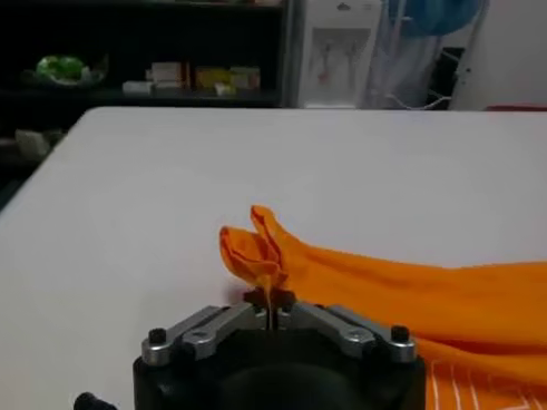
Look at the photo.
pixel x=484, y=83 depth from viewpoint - 2.04 meters
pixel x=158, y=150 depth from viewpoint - 0.48 meters
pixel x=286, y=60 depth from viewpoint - 1.67 meters
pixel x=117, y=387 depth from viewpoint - 0.22 meters
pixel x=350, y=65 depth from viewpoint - 1.57 meters
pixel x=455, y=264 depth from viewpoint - 0.34 meters
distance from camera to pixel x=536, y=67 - 2.03 meters
